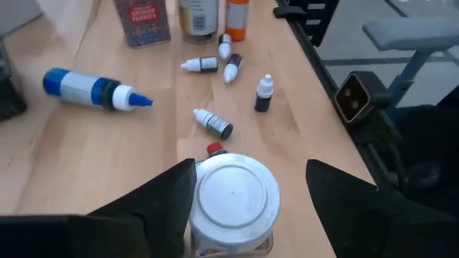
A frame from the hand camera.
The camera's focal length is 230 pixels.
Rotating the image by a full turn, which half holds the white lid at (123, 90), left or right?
left
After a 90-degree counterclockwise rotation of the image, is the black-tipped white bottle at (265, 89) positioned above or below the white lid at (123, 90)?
above
